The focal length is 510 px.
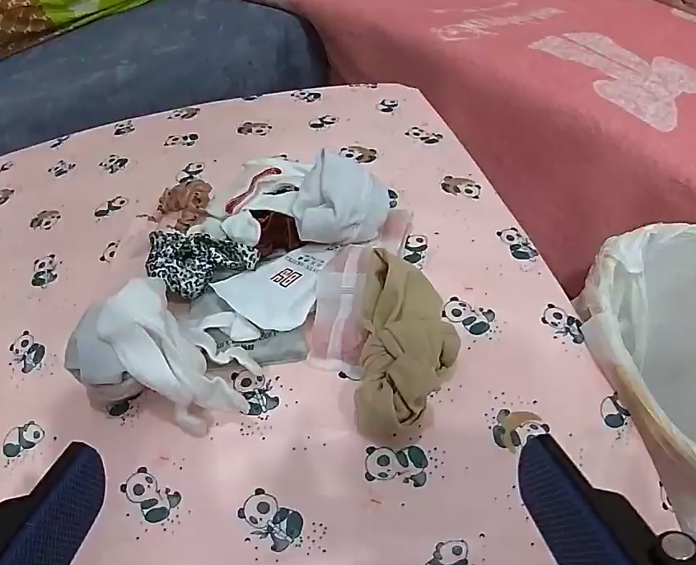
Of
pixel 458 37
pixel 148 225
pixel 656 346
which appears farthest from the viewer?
pixel 458 37

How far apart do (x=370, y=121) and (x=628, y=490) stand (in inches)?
16.00

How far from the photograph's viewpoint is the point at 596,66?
0.525m

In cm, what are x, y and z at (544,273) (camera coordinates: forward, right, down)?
(35.6, 14.5, -0.7)

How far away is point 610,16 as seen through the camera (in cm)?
68.3

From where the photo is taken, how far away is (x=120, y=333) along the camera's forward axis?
0.248m

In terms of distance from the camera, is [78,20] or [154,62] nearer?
[154,62]

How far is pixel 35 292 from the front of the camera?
1.133ft

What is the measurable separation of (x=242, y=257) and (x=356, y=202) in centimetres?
8.2

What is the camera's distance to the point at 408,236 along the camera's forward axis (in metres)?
0.382

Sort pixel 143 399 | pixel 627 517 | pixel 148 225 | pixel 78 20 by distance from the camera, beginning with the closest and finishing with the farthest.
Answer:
pixel 627 517 < pixel 143 399 < pixel 148 225 < pixel 78 20

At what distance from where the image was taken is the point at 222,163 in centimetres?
44.7

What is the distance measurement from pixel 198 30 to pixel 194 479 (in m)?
0.760

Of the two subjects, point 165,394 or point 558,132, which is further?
point 558,132

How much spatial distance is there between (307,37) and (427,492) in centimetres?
76.2

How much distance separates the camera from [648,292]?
0.408m

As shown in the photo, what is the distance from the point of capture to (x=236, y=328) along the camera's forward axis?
304mm

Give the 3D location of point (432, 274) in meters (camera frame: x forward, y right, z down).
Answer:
(0.355, 0.059, -0.006)

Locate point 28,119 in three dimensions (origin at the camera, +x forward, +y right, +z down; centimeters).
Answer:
(56.8, -43.2, -22.8)

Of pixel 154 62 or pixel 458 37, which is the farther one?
pixel 154 62

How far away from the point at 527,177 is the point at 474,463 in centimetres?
39.4

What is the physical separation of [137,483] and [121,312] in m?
0.097

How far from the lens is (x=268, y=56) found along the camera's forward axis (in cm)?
76.4
